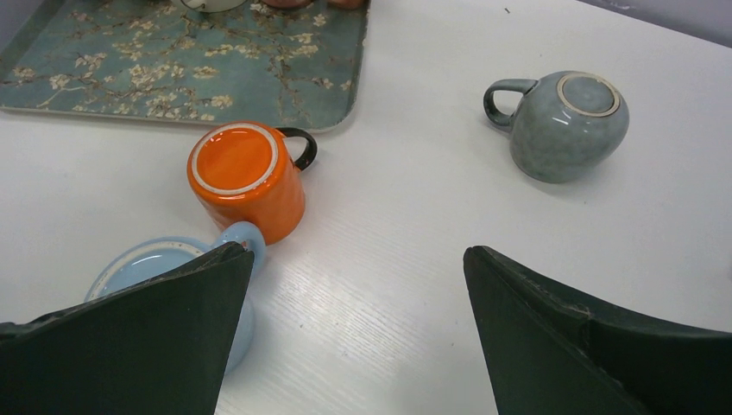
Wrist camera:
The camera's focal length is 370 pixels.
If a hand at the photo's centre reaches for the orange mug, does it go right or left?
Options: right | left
left
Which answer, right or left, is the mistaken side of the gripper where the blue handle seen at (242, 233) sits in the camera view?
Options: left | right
right
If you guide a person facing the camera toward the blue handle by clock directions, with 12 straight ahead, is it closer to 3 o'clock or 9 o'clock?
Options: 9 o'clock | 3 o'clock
3 o'clock
